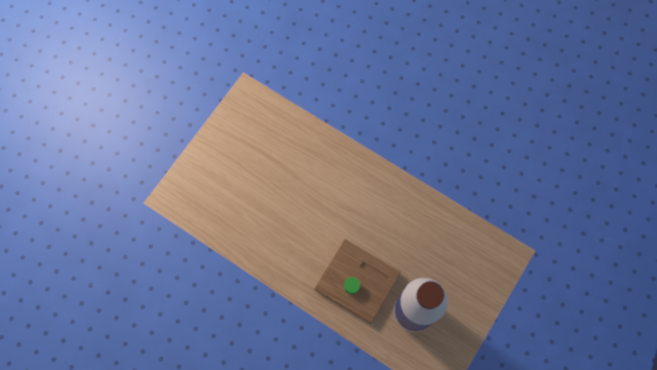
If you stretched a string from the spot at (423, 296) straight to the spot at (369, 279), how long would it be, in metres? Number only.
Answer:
0.171
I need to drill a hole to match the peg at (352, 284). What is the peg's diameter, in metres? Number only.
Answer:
0.021
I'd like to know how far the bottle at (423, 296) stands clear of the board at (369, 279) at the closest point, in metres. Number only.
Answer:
0.014
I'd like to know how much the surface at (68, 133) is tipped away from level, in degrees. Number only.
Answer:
0
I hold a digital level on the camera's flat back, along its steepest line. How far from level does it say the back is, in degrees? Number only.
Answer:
17
